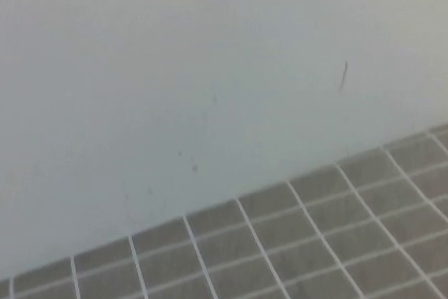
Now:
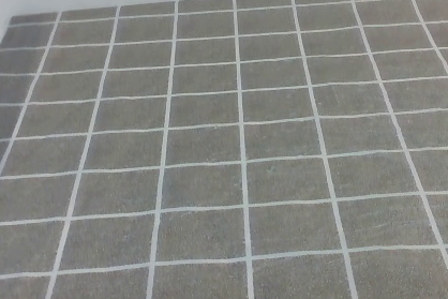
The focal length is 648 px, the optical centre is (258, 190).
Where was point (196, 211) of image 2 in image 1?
out of view
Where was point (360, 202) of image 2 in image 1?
out of view
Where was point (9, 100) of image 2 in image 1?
out of view
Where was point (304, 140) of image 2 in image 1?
out of view
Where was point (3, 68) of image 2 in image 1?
out of view
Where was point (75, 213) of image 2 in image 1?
out of view
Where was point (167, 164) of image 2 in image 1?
out of view
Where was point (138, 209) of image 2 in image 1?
out of view
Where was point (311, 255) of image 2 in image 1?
out of view
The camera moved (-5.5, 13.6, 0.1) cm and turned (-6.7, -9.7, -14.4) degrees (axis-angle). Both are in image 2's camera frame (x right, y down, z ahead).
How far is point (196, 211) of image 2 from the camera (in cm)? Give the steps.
Match in image 1: out of view, so can't triangulate
Estimated depth: about 35.8 cm
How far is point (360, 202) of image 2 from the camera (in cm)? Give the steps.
Match in image 1: out of view, so can't triangulate
Estimated depth: about 36.6 cm
